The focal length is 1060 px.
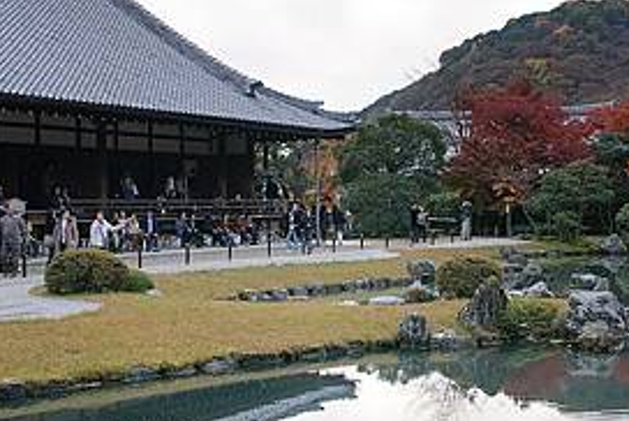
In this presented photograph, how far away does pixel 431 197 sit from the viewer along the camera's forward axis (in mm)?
42039

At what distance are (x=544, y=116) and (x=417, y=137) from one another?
25.6 feet

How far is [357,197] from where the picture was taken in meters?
40.3

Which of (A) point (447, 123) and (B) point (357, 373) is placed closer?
(B) point (357, 373)

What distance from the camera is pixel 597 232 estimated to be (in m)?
41.1

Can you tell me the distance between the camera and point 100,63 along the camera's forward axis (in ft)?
80.9

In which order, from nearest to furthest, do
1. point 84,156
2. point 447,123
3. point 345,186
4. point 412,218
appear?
1. point 84,156
2. point 412,218
3. point 345,186
4. point 447,123

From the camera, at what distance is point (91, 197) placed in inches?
998

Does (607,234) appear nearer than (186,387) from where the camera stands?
No

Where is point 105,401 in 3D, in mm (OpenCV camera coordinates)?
(-2366, 2164, 12007)

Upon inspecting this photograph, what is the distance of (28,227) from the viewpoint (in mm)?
21905

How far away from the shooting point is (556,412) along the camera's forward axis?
11.3 m

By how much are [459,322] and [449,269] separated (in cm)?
352

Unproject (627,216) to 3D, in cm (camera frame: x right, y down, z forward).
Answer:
(1116, 21, 3723)

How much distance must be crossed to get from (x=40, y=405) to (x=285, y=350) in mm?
3822

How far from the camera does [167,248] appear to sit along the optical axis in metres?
26.3

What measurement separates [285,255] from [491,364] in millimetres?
12794

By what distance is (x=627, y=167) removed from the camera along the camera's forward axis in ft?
127

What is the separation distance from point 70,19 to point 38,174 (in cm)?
457

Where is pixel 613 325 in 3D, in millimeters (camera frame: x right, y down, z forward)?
(4588, 1754, 15985)

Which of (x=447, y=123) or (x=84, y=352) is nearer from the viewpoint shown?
(x=84, y=352)

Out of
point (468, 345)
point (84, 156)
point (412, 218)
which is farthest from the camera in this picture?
point (412, 218)

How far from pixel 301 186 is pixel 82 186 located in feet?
86.8
